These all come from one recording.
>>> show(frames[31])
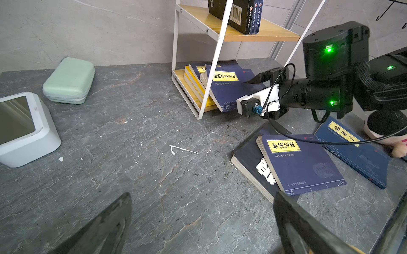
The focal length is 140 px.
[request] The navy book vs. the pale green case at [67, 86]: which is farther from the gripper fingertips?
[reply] pale green case
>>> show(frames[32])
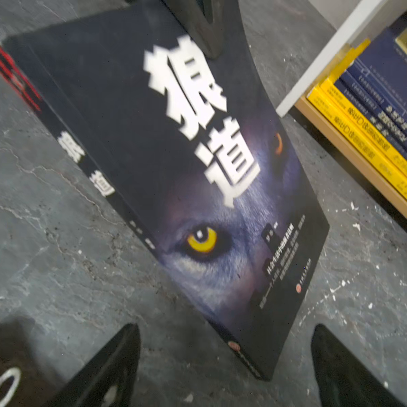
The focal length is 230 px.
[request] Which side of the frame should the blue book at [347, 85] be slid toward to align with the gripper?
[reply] left
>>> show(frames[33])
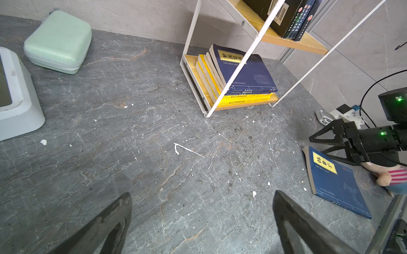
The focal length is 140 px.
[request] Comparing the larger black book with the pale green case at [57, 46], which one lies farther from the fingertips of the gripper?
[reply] pale green case
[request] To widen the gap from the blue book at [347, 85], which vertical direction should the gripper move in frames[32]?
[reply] down
